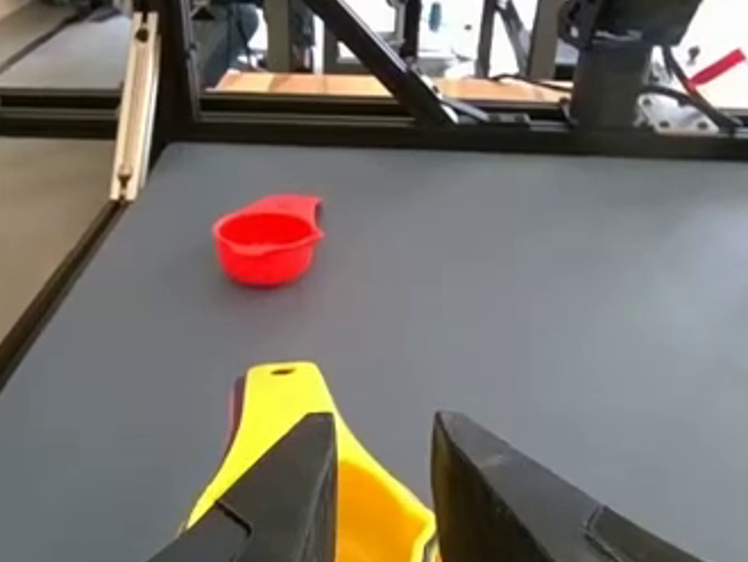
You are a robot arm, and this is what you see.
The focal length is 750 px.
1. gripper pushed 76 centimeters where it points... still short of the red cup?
No
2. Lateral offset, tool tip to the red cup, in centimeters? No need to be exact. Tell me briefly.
My estimate is 4 centimeters left.
